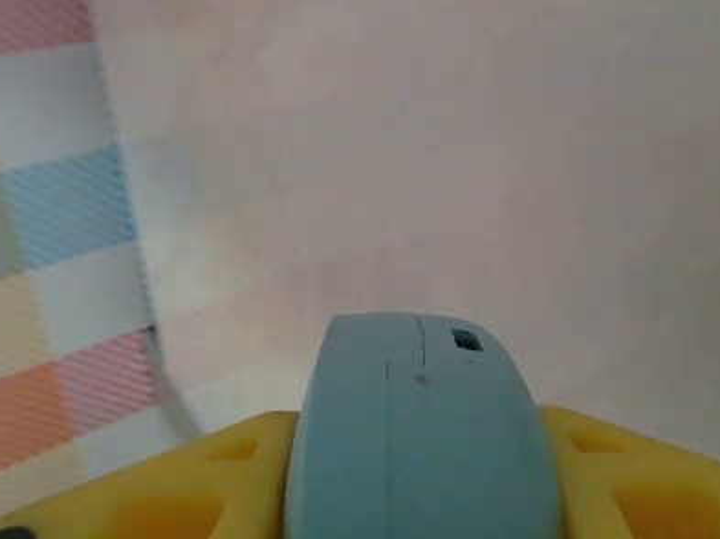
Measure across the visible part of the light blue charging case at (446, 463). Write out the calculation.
True size ≈ 2.6 cm
Opposite edges: (290, 463), (554, 463)
Apparent size = 554 − 290 = 264 px
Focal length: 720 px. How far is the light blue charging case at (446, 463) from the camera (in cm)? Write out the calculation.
Distance = focal length × true size / apparent size = 720 × 2.6 / 264 = 7.1 cm
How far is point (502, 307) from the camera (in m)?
0.172
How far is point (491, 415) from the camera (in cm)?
7.4
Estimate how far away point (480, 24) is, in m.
0.153
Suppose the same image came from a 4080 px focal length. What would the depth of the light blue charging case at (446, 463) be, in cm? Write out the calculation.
Distance = focal length × true size / apparent size = 4080 × 2.6 / 264 = 40.2 cm
